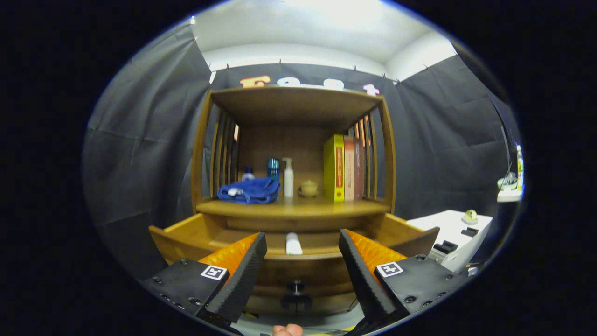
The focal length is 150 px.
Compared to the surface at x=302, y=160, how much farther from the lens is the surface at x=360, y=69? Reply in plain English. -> The additional distance from the camera to the surface at x=360, y=69, beyond the surface at x=302, y=160, is 58.2 centimeters.
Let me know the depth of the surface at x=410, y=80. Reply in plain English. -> The surface at x=410, y=80 is at a depth of 112.2 centimeters.
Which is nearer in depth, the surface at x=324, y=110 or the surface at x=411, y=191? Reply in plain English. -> Of the surface at x=324, y=110 and the surface at x=411, y=191, the one in front from the camera's view is the surface at x=324, y=110.
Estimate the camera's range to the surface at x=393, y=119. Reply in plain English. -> From the lens, the surface at x=393, y=119 is about 119.0 centimeters away.
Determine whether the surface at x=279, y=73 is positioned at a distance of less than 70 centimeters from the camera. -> nope
